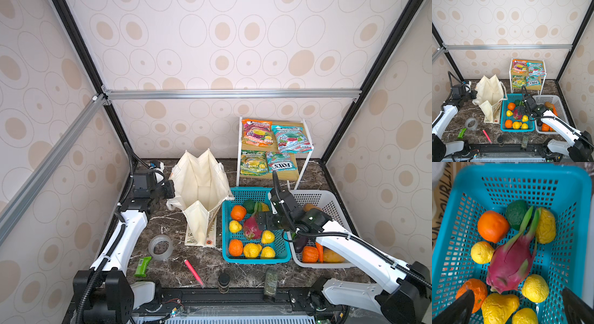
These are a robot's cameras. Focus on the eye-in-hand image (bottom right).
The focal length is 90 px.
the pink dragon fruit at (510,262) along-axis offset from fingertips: 0.07 m.
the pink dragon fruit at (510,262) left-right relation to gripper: Left.
